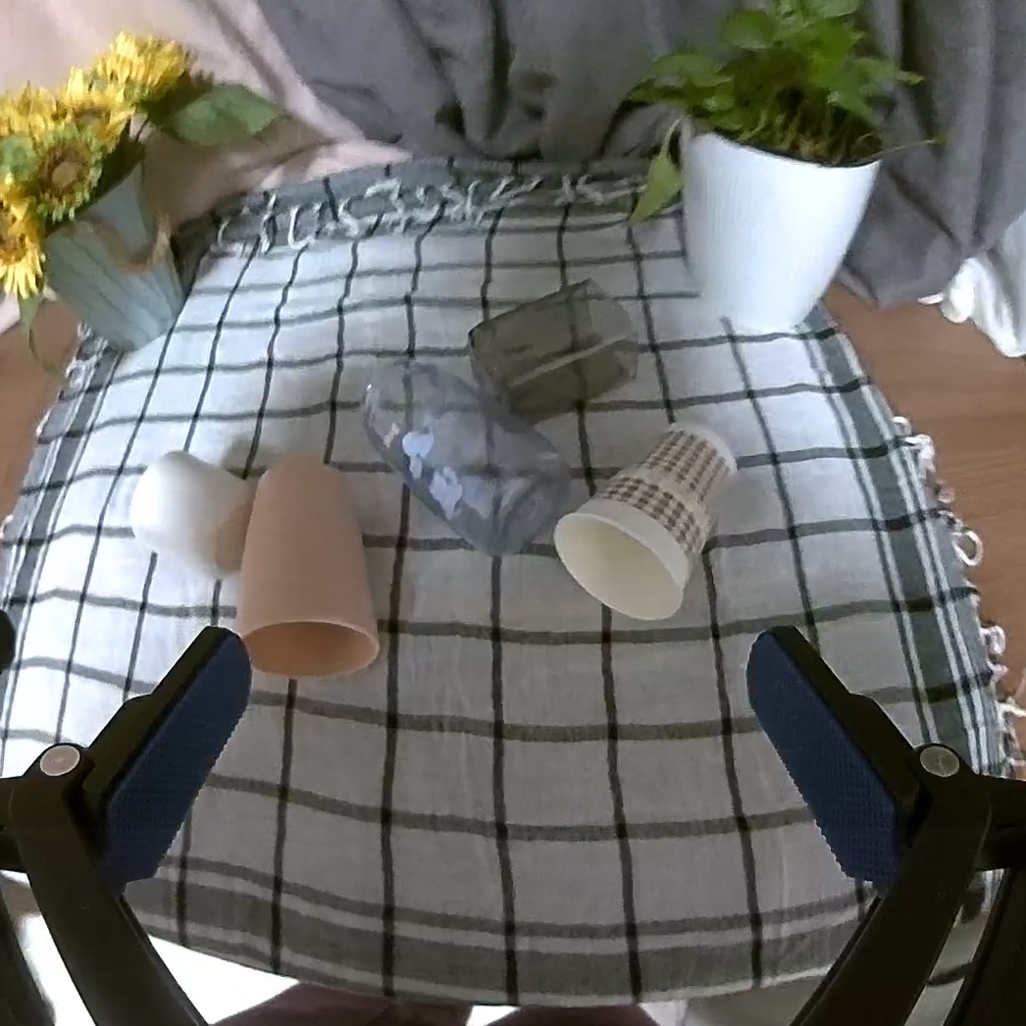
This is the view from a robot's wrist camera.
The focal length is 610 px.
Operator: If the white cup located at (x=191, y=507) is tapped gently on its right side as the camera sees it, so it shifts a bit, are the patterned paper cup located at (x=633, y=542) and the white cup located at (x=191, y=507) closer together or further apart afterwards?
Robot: Further apart.
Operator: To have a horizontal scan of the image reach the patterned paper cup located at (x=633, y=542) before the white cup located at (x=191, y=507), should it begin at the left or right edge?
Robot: Right.
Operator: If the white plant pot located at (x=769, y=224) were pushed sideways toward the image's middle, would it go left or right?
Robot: Left.
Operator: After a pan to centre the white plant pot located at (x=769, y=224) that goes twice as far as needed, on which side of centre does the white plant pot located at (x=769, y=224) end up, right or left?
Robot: Left.
